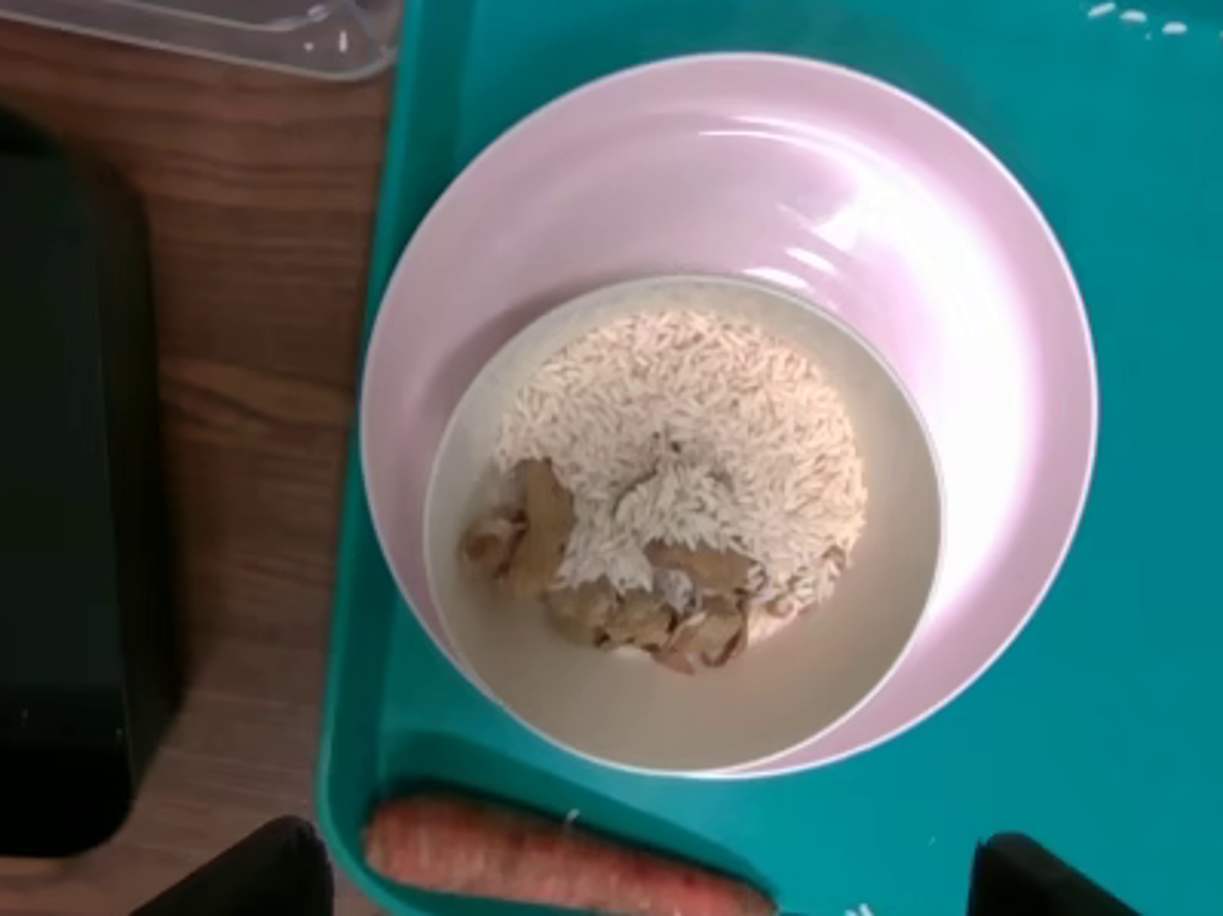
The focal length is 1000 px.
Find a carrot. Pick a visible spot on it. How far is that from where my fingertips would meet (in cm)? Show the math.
Where the fingertips would meet: at (643, 872), depth ≈ 9.5 cm
Carrot: at (565, 859), depth ≈ 28.8 cm
Ahead = object depth − fingertip depth = 28.8 − 9.5 = 19.3 cm
Right of the fingertips ≈ -2.4 cm
Down from the fingertips ≈ 6.4 cm
Straight-line distance = √(ahead² + right² + down²) = √(19.3² + (-2.4)² + 6.4²) = 20.5 cm
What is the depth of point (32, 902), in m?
0.31
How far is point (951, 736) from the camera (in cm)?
30.2
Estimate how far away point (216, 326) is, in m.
0.26
